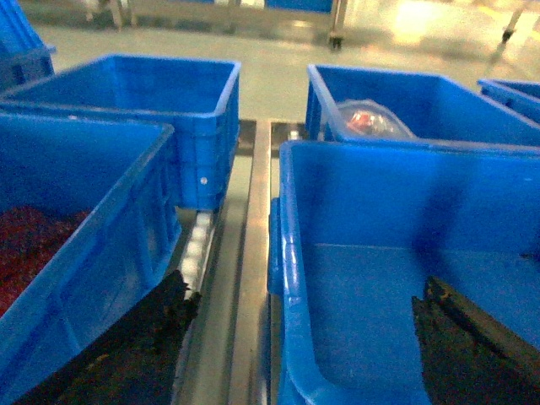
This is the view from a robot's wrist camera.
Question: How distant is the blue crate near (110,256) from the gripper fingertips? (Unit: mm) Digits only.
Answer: 256

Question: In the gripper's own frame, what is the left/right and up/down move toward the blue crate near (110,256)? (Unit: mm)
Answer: 157 left; 119 down

